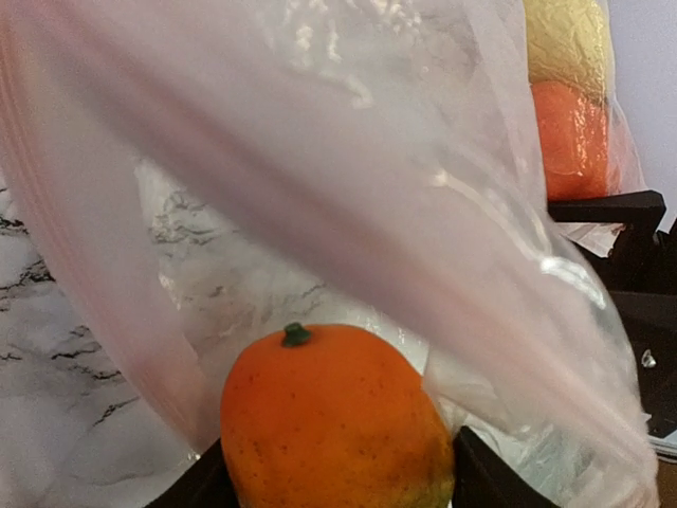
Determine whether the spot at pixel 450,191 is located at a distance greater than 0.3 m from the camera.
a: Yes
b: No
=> b
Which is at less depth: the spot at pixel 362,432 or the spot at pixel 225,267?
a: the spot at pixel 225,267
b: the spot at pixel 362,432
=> b
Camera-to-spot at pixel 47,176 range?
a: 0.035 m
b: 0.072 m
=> b
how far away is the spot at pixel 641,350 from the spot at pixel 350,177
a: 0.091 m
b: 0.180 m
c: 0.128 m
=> c
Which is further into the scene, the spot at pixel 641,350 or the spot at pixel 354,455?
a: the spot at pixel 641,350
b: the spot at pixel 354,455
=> a
